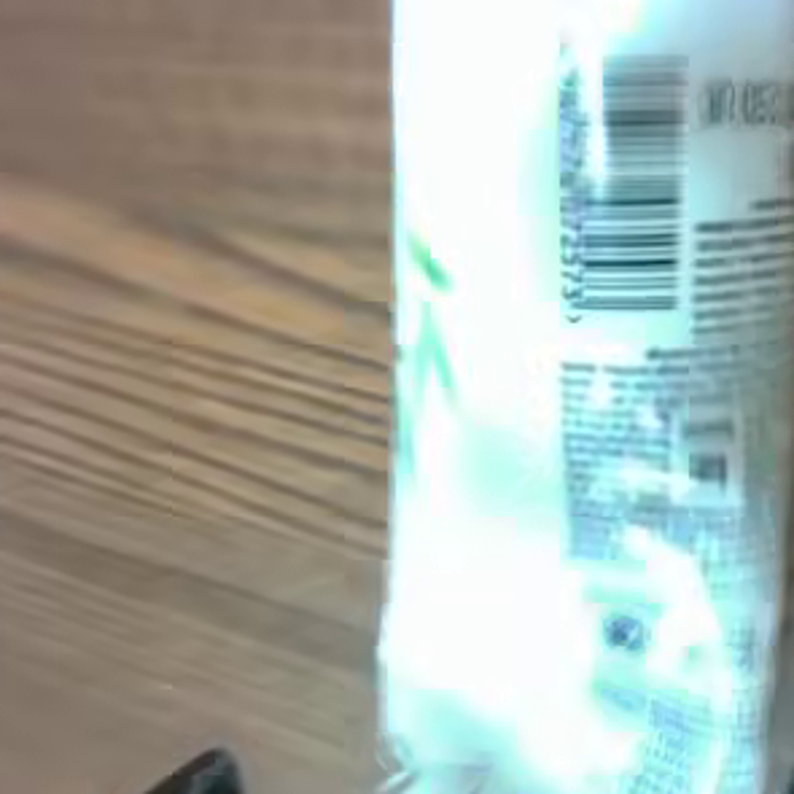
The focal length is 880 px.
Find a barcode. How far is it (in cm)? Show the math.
Position in the image: (633, 200)
Edge pixels: (628, 309), (638, 57)
Size in pixels = √((638 − 628)² + (309 − 57)²) = 252 px
Physical size ≈ 2.5 cm
Distance = focal length × physical size / size in pixels = 880 × 2.5 / 252 = 8.7 cm
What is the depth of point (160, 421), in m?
0.175
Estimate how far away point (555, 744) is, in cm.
11.2
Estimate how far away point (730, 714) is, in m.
0.108
